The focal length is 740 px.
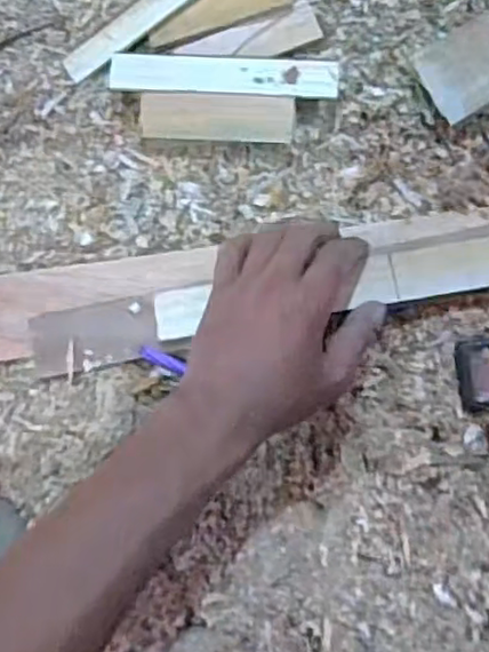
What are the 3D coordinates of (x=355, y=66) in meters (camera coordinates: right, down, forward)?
(0.077, -0.177, 0.487)

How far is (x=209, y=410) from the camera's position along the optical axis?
1.332 ft

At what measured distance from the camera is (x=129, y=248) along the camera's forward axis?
0.494m

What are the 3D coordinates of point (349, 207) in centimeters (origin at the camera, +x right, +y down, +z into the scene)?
(7.0, -7.9, 48.7)

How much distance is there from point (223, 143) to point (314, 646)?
1.051ft

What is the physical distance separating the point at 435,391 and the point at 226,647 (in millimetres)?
199

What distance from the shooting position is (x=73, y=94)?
1.605 ft

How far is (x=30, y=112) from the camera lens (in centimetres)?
49.1

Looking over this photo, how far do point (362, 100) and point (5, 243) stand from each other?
0.263 meters

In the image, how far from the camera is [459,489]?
0.476 m

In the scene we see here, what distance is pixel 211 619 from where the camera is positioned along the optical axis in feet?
1.566

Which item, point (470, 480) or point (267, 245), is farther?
point (470, 480)

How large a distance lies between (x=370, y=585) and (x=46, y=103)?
0.375 meters

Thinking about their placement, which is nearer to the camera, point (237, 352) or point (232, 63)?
point (237, 352)

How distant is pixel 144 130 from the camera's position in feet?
1.606

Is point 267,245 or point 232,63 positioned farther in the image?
point 232,63

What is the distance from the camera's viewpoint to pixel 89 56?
1.616 feet

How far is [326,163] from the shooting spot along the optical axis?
1.611 ft

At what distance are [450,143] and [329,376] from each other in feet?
0.610

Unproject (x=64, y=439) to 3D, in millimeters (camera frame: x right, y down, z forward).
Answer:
(-109, 67, 458)

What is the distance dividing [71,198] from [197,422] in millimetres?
194
